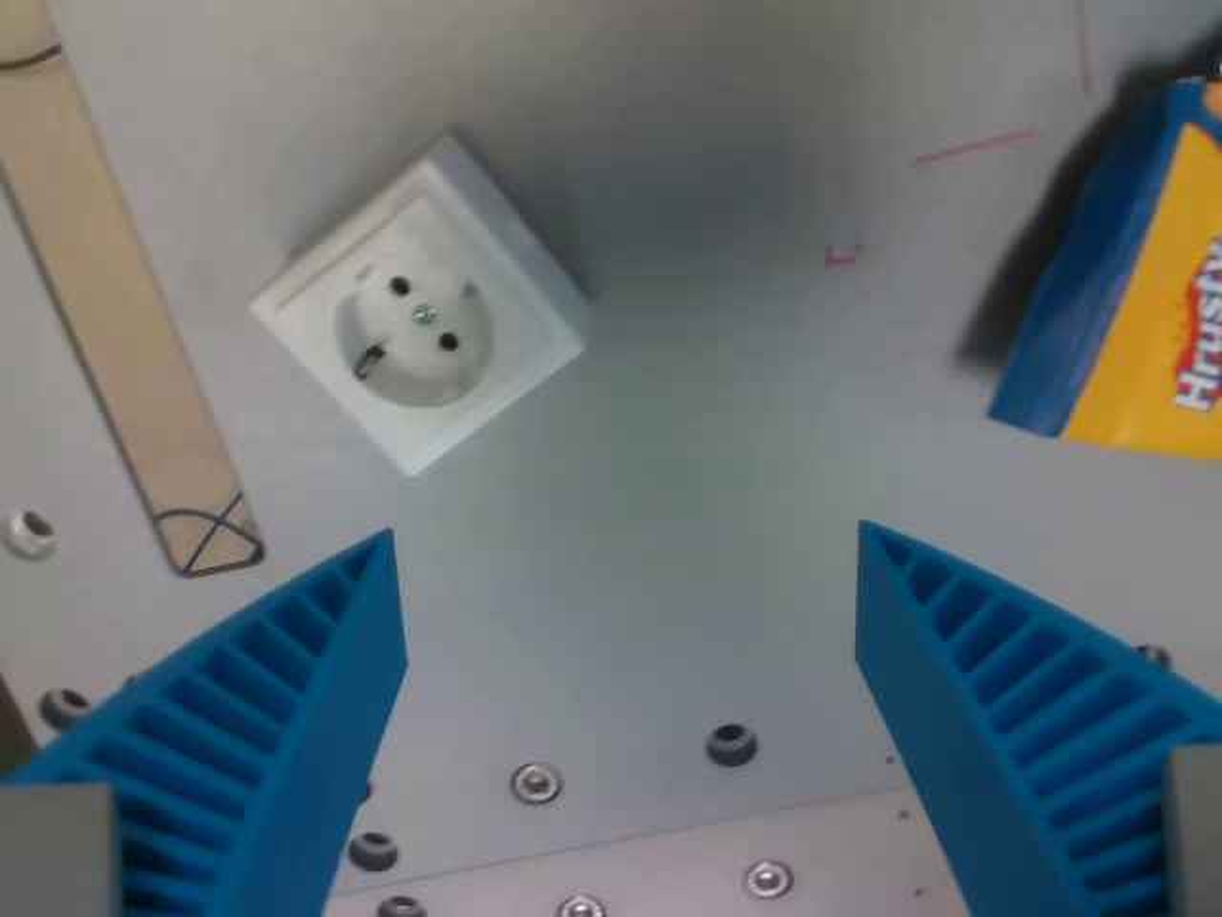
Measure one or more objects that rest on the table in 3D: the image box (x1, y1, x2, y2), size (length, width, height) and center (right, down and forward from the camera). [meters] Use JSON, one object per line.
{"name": "white power socket", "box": [252, 136, 590, 476], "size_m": [0.062, 0.060, 0.051], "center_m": [-0.047, -0.044, 0.316]}

